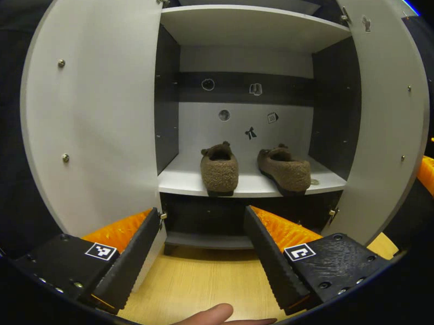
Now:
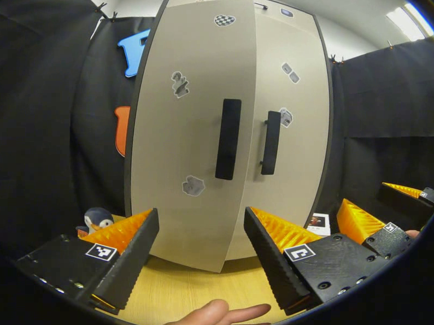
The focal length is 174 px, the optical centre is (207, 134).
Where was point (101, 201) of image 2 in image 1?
hidden
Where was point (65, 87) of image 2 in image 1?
hidden
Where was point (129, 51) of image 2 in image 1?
hidden
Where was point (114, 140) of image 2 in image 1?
hidden
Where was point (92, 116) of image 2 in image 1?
hidden
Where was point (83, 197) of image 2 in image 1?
hidden
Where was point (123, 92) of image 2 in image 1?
hidden
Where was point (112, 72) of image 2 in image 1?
hidden
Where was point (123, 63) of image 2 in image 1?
hidden
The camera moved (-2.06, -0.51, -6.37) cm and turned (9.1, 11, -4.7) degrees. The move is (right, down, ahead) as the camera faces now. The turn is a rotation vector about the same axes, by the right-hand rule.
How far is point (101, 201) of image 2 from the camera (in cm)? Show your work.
Match in image 1: hidden, so can't triangulate
Depth by eye ~ 84.3 cm
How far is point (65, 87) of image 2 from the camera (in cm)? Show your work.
Match in image 1: hidden, so can't triangulate
Depth by eye ~ 61.1 cm
